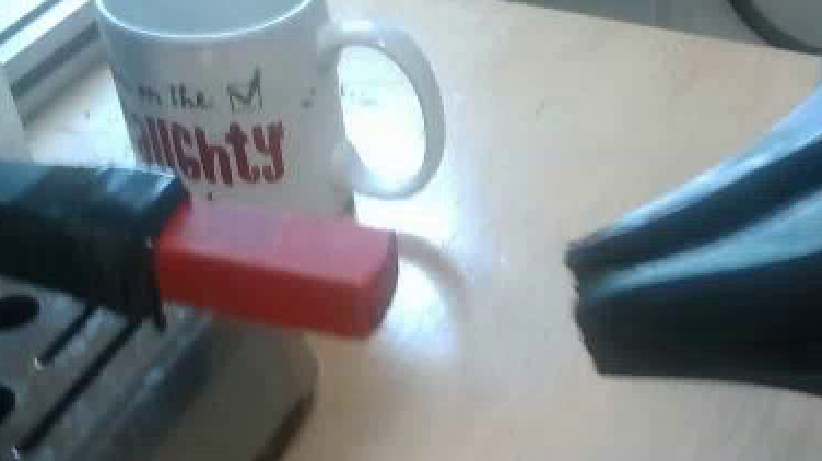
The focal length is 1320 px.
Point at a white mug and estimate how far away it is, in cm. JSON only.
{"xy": [221, 40], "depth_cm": 45.2}
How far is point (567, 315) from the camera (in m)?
0.49
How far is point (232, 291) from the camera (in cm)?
26.9
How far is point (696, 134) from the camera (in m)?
0.58
